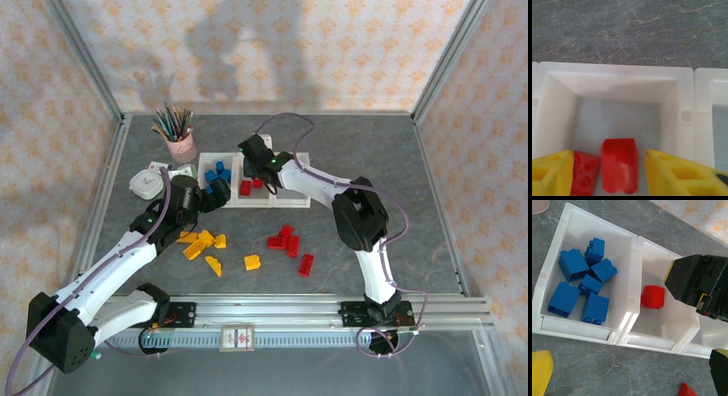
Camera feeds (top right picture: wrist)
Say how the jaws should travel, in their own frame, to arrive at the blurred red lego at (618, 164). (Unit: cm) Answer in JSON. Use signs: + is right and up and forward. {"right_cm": 0.8, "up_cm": -4.0, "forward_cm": 3.0}
